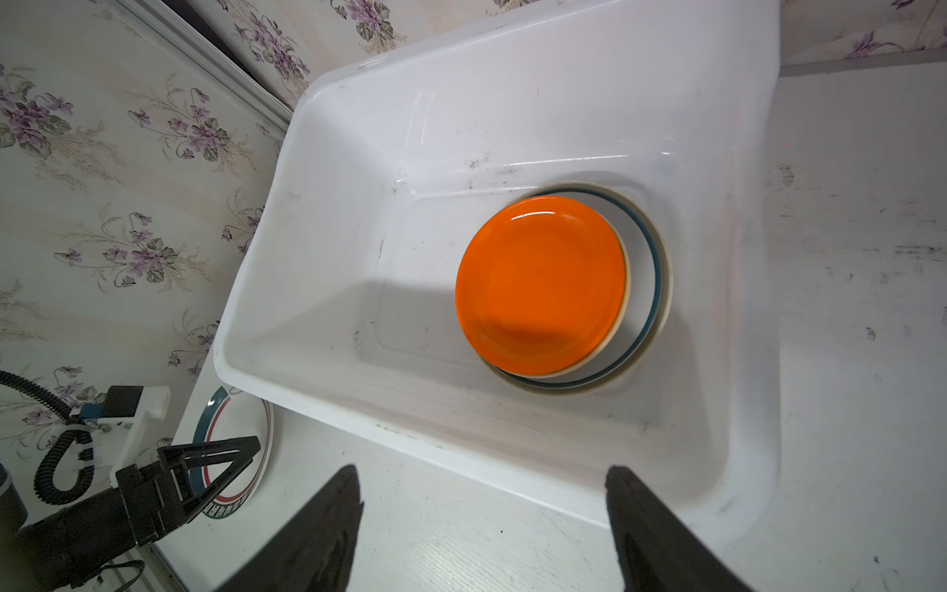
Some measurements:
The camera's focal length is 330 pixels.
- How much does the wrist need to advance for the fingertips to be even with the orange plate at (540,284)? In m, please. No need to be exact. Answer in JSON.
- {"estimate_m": 0.21}
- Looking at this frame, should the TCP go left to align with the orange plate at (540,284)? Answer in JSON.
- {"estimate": false}
